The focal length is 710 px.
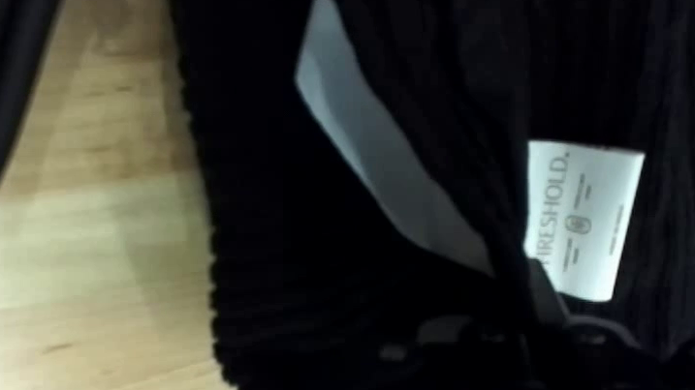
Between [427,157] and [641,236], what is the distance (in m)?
0.065

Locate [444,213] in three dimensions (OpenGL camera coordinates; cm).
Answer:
(2.1, -0.4, -15.1)

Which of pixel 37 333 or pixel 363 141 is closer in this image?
pixel 363 141

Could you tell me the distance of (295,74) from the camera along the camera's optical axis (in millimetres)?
146

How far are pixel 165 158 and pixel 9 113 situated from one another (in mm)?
34

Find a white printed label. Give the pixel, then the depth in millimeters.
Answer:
[584, 218], 169 millimeters

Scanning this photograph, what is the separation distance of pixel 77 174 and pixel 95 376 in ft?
0.175

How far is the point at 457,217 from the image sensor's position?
15.1cm

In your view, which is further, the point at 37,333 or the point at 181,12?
the point at 37,333

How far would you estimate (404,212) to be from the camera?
15.2cm

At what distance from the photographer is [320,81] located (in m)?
0.146

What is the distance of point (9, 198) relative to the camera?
16.1 centimetres

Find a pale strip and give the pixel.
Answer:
[376, 147]

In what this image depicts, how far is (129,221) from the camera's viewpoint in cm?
17.2

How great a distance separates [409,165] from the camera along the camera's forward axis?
149mm

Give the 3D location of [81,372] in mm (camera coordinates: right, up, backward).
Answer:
(-66, -45, -179)

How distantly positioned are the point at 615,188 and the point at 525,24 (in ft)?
0.144

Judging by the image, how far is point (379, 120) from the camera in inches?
5.77
